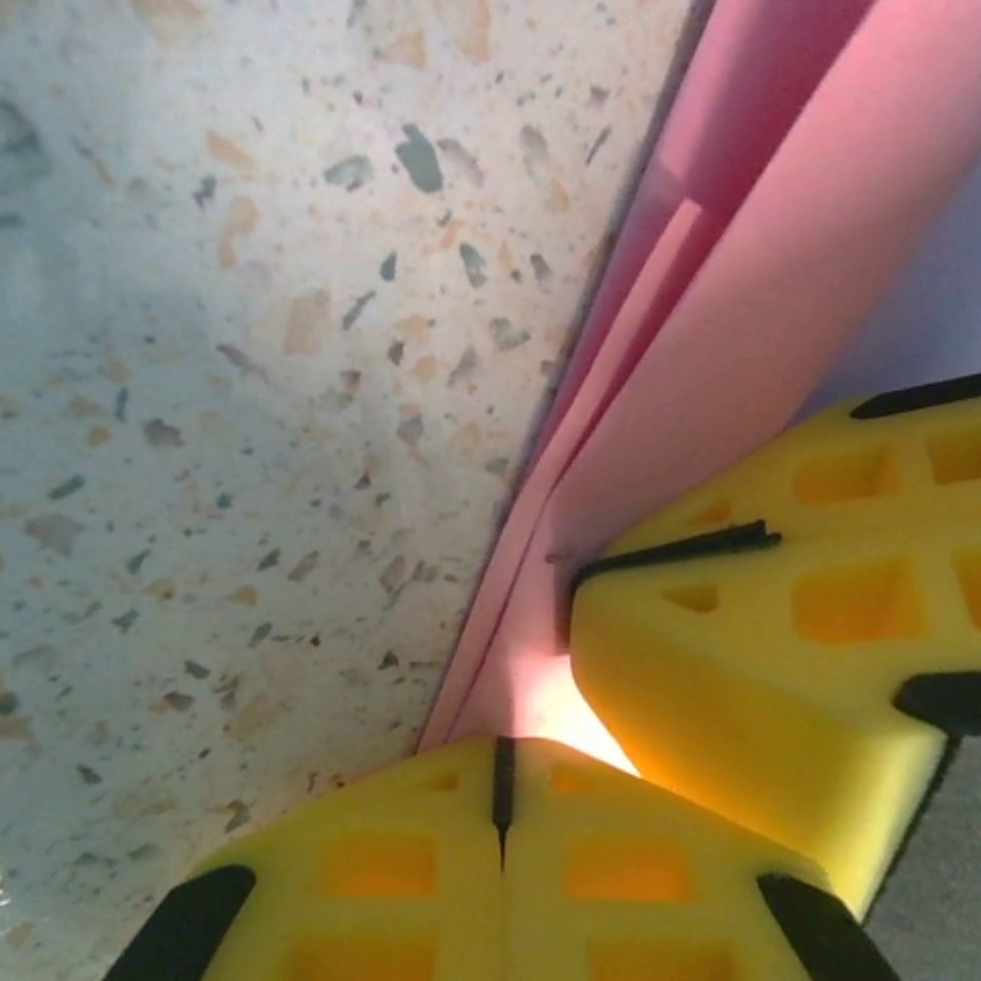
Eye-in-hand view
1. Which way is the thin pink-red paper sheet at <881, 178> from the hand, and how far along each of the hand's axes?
4 cm to the right, 6 cm up and 3 cm forward, relative to the hand.
